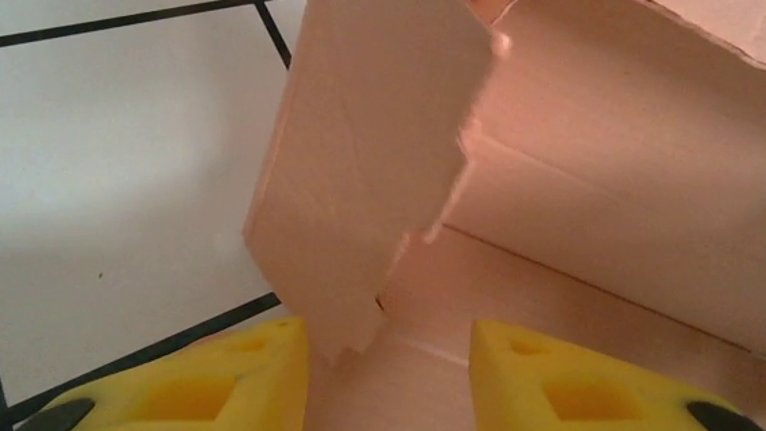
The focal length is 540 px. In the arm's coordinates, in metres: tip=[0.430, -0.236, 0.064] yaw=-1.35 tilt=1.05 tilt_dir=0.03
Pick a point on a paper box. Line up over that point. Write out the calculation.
Paper box: pixel (439, 159)
Spot straight below the gripper: (321, 386)
Offset right in the image ≈ -0.004 m
Offset up in the image ≈ 0.018 m
Image right, in the arm's axes = (cos(yaw), sin(yaw)) = (cos(-1.35), sin(-1.35)) = (0.219, -0.976)
Image up, in the arm's axes = (-sin(yaw), cos(yaw)) = (0.976, 0.219)
Move = offset right × image right + offset up × image up = -0.004 × (0.219, -0.976) + 0.018 × (0.976, 0.219) = (0.017, 0.008) m
New position = tip + move = (0.430, -0.236) + (0.017, 0.008) = (0.447, -0.228) m
Length of the move = √(0.017² + 0.008²) = 0.019 m
Already lined up (within 0.02 m)? 0.019 < 0.02, so yes
